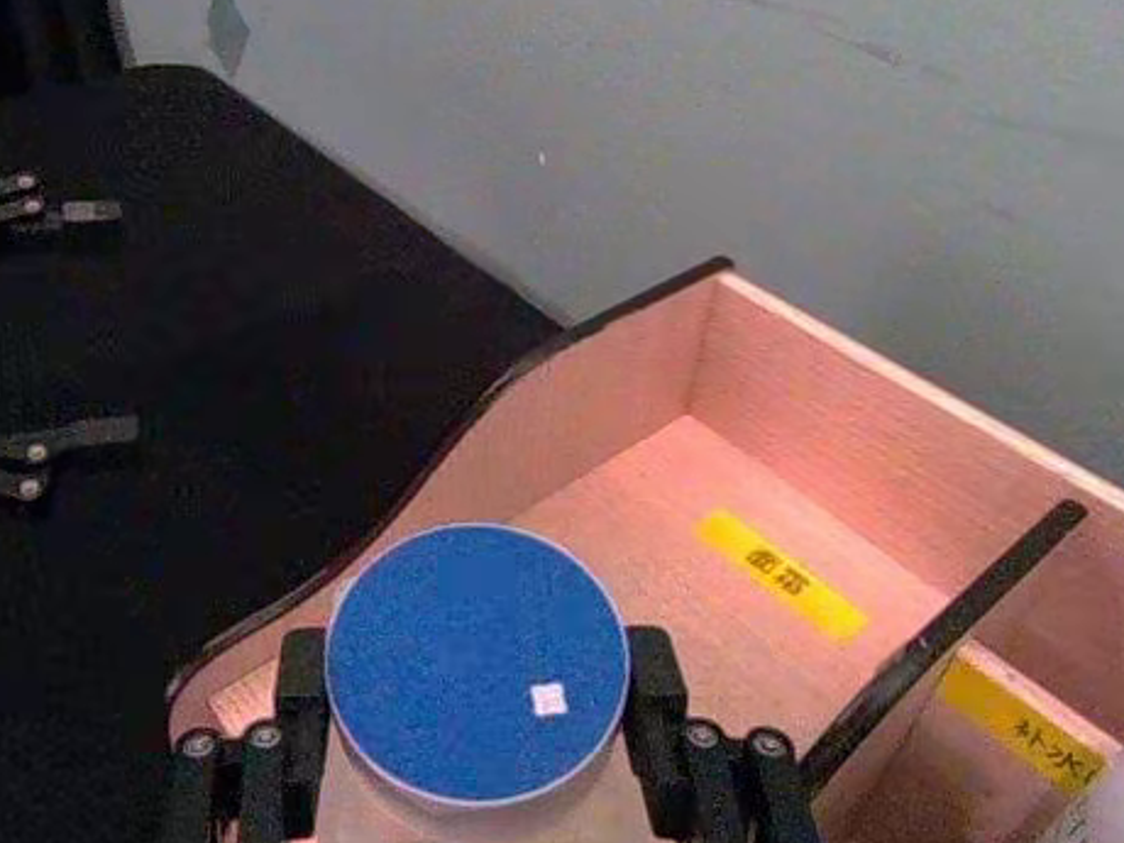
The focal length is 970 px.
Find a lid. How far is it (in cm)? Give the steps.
Location: (477, 663)
Endpoints: (326, 665), (629, 665)
Apparent size = 629 − 326 = 303 px
Actual size ≈ 4.5 cm
Distance from the camera = focal length × actual size ÷ apparent size = 970 × 4.5 ÷ 303 = 14.4 cm
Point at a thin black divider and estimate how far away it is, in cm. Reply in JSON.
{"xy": [939, 631], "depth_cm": 18.8}
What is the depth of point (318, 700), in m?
0.142
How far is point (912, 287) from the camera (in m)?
0.328
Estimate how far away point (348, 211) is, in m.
0.583
